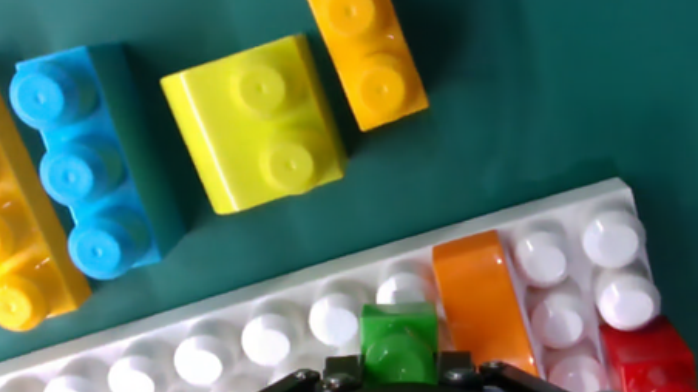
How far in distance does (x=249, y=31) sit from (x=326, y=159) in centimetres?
7.7

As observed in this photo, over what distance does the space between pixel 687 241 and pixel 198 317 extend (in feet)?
0.800

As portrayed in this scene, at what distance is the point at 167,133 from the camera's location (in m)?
0.339

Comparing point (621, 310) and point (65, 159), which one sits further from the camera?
point (621, 310)

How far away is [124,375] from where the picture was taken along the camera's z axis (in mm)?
332

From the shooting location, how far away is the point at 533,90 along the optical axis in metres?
0.324

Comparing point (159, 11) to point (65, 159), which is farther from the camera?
point (159, 11)

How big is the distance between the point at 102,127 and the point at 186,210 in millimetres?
65

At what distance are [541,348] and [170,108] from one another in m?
0.208

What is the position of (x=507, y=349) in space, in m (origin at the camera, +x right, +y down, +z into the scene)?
(0.070, 0.068, 0.306)

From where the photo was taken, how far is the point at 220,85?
29.4cm

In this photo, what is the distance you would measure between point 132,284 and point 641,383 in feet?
0.808

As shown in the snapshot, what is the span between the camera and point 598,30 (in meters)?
0.315

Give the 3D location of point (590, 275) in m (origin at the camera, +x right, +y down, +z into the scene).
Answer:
(0.112, 0.037, 0.315)

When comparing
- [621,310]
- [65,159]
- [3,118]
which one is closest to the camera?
[65,159]

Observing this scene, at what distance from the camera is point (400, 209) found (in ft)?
1.127

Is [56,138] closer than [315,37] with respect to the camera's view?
Yes

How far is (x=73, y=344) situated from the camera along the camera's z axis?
14.20 inches

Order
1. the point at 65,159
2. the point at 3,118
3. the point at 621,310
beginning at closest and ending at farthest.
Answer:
1. the point at 65,159
2. the point at 621,310
3. the point at 3,118

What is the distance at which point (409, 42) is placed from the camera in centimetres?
32.2

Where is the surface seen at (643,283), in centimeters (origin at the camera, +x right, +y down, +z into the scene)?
(13.2, 3.9, 30.5)

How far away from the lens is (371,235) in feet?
1.141
